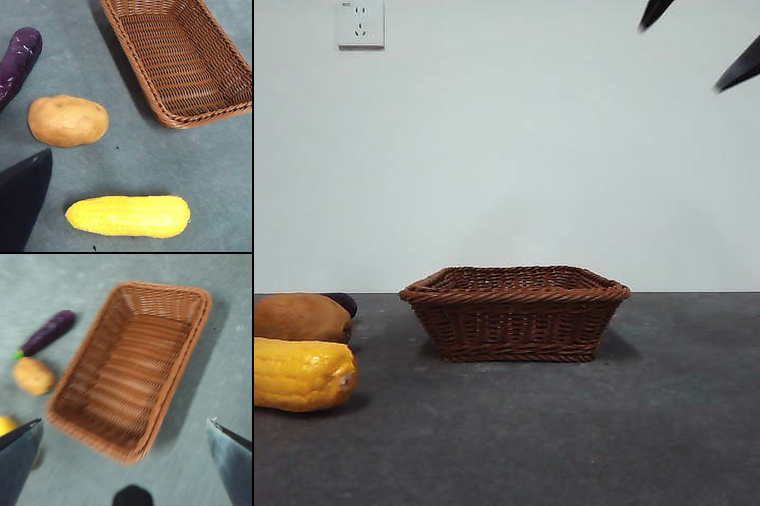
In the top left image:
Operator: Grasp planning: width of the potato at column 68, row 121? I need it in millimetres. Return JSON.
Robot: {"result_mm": 61}
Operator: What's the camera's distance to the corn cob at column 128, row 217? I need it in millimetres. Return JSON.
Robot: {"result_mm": 325}
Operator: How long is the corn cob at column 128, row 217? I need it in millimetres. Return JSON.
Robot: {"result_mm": 136}
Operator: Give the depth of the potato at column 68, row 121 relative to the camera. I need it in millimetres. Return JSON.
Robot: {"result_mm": 354}
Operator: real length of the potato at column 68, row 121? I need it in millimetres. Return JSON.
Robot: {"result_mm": 92}
